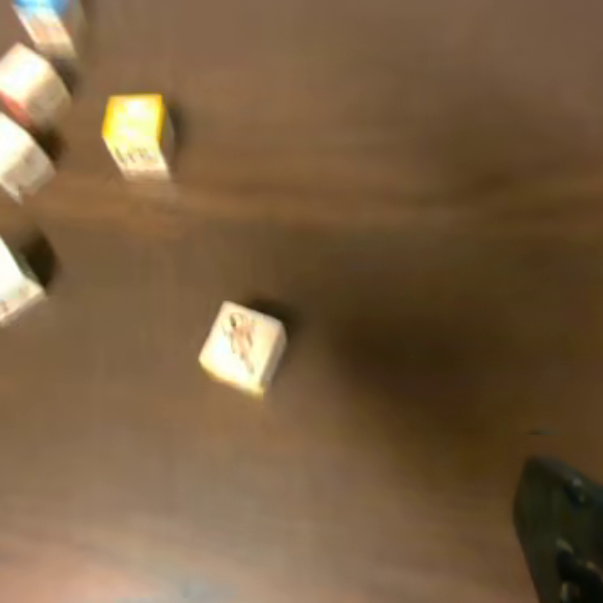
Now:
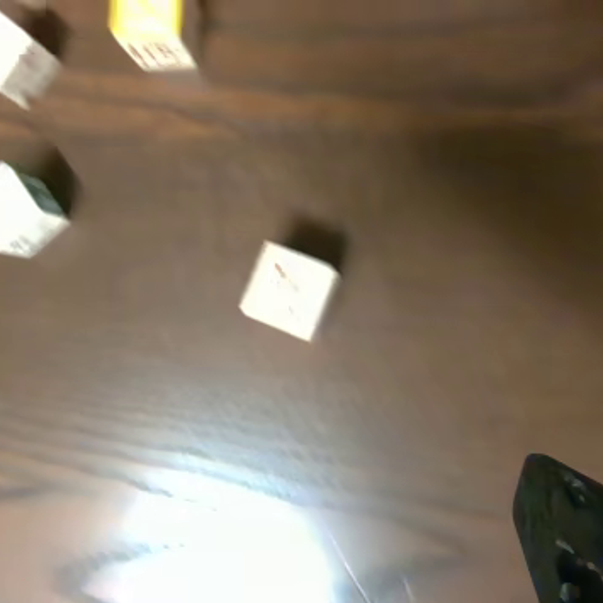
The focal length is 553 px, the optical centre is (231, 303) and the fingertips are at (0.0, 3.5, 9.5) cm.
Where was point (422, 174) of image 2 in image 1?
[354, 259]
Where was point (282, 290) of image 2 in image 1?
[238, 343]
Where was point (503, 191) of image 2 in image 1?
[420, 273]
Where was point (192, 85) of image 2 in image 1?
[164, 187]
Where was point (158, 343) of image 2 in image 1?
[117, 402]
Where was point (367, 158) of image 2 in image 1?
[308, 246]
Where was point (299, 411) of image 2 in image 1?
[249, 464]
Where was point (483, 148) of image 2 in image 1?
[401, 240]
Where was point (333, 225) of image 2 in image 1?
[281, 298]
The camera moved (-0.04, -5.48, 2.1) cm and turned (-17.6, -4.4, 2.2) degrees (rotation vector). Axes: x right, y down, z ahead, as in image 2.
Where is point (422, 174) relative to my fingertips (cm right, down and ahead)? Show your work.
Same point in image 1: (354, 259)
Lens distortion: small
Corrected for the turn = (354, 259) rotated by (17.6, 4.4, -2.2) degrees = (406, 69)
Shift in y = 69 − 174 = -105 px
Pixels from centre = 69 − 303 = -234 px
Depth = (focal length × move down − pixels from centre × move ahead) / shift = (553 × (-5.48) − (-234) × 2.1) / (-105) = (-3030.44 − (-491.4)) / (-105) = -2539.04 / (-105) = 24.2 cm
Right of the camera = (x − centre x) × depth / focal length = (422 − 231) × 24.2 / 553 = 8.4 cm
Down from the camera = (y − centre y) × depth / focal length = (174 − 303) × 24.2 / 553 = -5.6 cm
Offset = (right, down, depth) − fingertips = (8.4, -5.6, 24.2) − (0.0, 3.5, 9.5) = (8.4, -9.1, 14.7) cm
Between the fingers? no
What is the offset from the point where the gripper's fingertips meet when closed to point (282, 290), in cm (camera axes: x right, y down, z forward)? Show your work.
Same point in image 1: (238, 343)
Lens distortion: small
Corrected for the turn = (238, 343) rotated by (17.6, 4.4, -2.2) degrees = (280, 169)
Shift in y = 169 − 290 = -121 px
Pixels from centre = 169 − 303 = -134 px
Depth = (focal length × move down − pixels from centre × move ahead) / shift = (553 × (-5.48) − (-134) × 2.1) / (-121) = (-3030.44 − (-281.4)) / (-121) = -2749.04 / (-121) = 22.7 cm
Right of the camera = (x − centre x) × depth / focal length = (282 − 231) × 22.7 / 553 = 2.1 cm
Down from the camera = (y − centre y) × depth / focal length = (290 − 303) × 22.7 / 553 = -0.5 cm
Offset = (right, down, depth) − fingertips = (2.1, -0.5, 22.7) − (0.0, 3.5, 9.5) = (2.1, -4.0, 13.2) cm
Between the fingers? no
